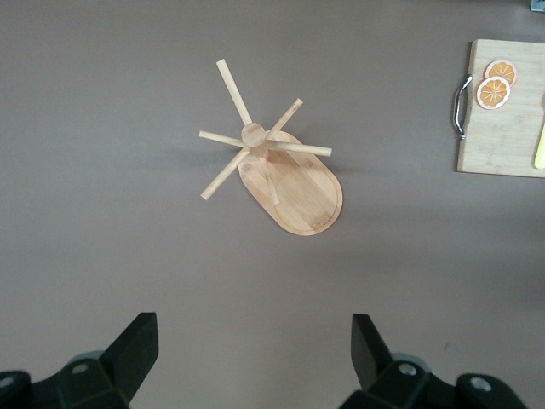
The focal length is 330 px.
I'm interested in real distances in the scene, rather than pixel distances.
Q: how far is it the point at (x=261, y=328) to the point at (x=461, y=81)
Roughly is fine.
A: Around 607mm.
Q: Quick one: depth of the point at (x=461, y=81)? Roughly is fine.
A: Around 611mm.
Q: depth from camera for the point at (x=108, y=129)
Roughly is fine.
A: Around 609mm.
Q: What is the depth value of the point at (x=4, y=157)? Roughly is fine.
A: Around 610mm.
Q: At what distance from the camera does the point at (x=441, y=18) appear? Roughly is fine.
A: Around 600mm.
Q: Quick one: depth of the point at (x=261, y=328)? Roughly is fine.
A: Around 654mm.
